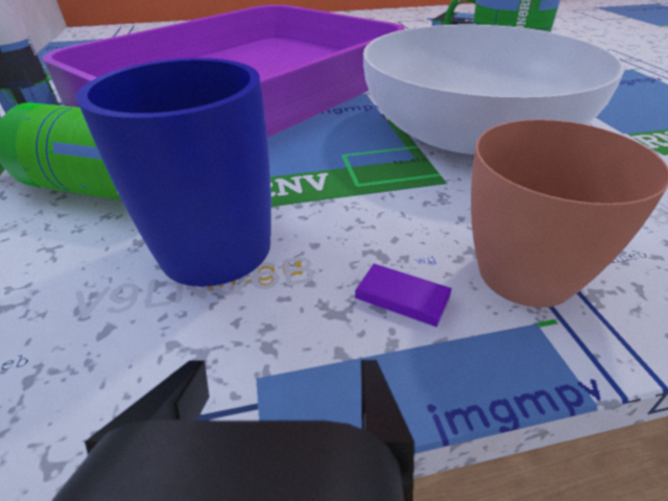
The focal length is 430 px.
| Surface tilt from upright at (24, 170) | 5° |
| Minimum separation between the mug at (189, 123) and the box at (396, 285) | 6.7 cm |
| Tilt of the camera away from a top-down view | 50° |
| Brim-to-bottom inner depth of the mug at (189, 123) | 10.5 cm |
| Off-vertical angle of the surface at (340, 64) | 0° |
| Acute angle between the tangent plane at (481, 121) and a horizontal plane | 79° |
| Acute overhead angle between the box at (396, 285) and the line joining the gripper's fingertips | 26° |
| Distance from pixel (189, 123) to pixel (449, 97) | 19.4 cm |
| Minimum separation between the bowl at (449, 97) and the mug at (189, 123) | 10.7 cm |
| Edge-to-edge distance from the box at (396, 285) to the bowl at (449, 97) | 13.3 cm |
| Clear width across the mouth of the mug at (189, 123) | 8.0 cm |
